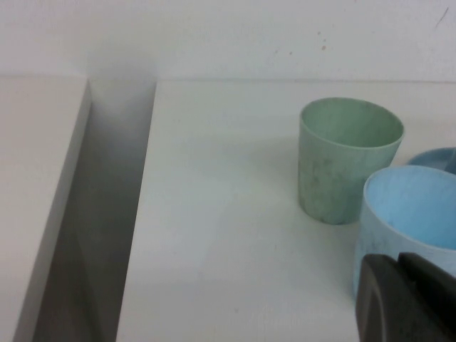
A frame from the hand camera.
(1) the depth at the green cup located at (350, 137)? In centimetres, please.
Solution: Close to 38.3 cm.
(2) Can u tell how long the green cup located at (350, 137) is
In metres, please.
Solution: Probably 0.106 m.
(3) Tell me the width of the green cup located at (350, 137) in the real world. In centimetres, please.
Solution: Around 6.9 cm across.
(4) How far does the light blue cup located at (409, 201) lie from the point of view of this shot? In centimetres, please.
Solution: The depth is 30.6 cm.
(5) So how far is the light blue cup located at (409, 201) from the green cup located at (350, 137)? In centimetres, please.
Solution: About 9.5 cm apart.
